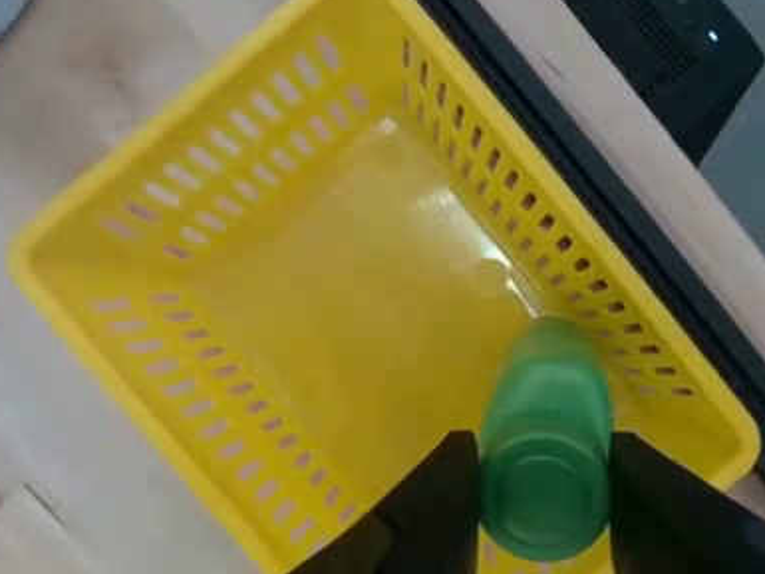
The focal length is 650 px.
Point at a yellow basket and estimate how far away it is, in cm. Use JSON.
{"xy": [203, 328], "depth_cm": 19.7}
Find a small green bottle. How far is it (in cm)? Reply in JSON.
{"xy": [545, 443], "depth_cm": 9.4}
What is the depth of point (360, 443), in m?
0.21
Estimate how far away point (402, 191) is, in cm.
20.2
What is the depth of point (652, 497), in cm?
8.0
